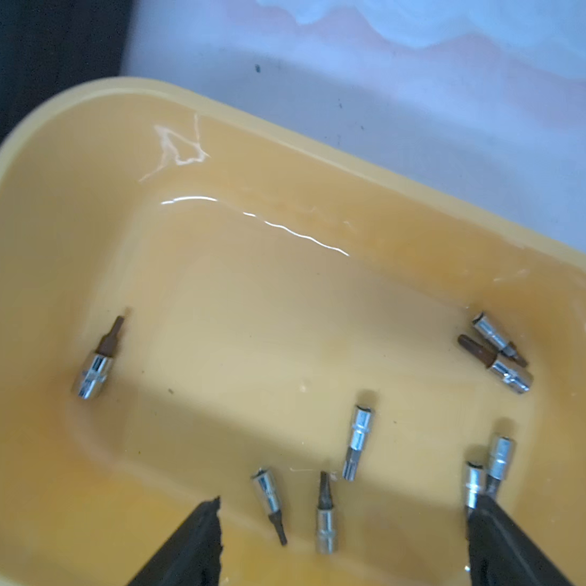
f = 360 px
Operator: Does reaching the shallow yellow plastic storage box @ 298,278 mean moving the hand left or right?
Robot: Left
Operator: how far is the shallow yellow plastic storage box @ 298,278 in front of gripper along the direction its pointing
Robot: 10.5 centimetres
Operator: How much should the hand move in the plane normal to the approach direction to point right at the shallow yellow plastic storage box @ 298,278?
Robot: Left by 2.3 centimetres / up by 2.2 centimetres
